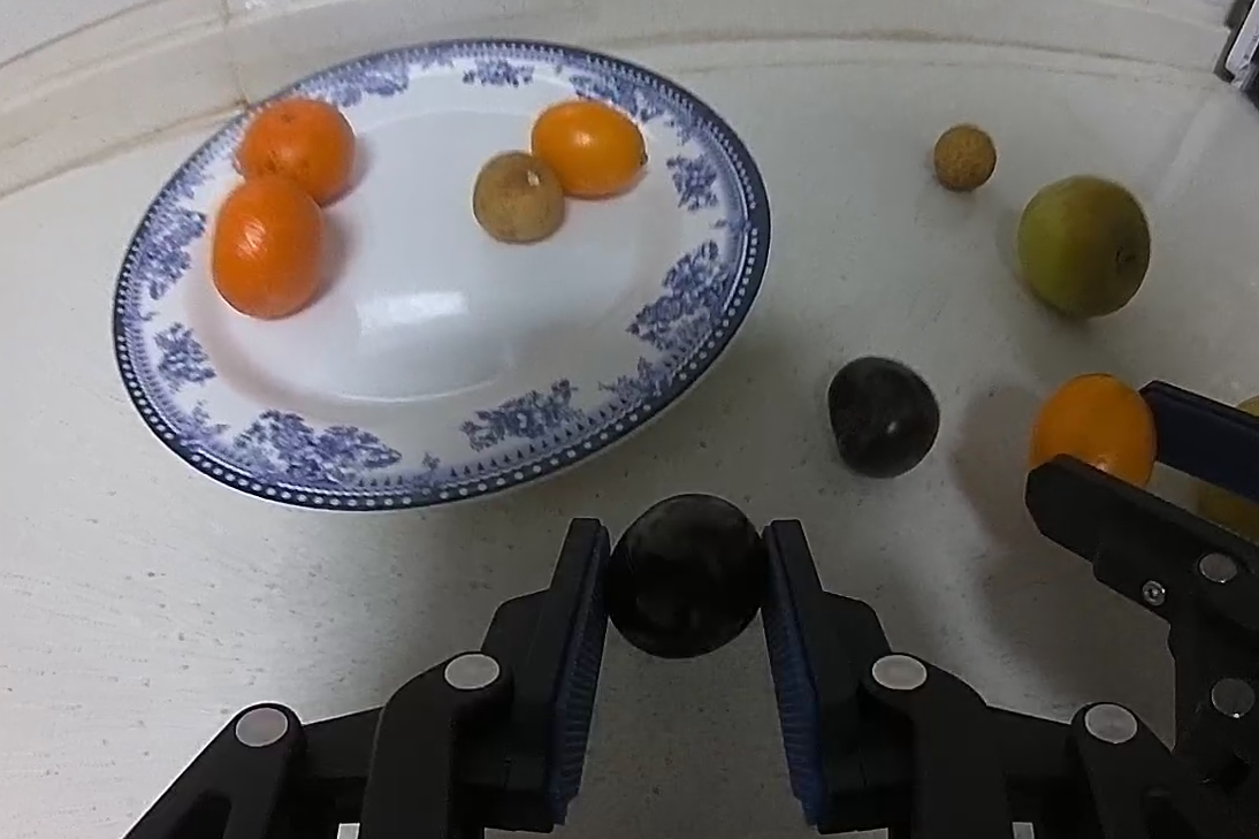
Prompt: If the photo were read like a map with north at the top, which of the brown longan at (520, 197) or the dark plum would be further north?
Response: The brown longan.

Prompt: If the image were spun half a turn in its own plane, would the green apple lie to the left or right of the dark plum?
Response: Left.

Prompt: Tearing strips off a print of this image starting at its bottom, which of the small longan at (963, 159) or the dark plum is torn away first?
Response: The dark plum.

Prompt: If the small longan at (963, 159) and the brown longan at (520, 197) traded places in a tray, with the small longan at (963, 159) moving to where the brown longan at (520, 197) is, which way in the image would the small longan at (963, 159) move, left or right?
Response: Left.

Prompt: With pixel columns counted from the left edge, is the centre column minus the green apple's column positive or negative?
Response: Negative.

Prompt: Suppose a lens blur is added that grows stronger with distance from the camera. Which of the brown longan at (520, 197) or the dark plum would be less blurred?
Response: The dark plum.

